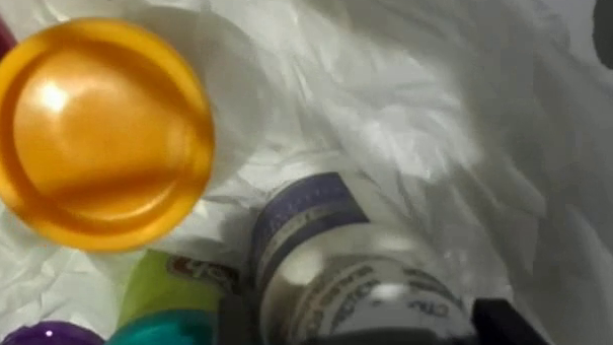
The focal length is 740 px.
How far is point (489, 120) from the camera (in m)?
0.20
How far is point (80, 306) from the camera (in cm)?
23.5
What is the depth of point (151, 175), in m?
0.16
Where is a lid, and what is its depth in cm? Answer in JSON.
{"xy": [96, 138], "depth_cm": 16.0}
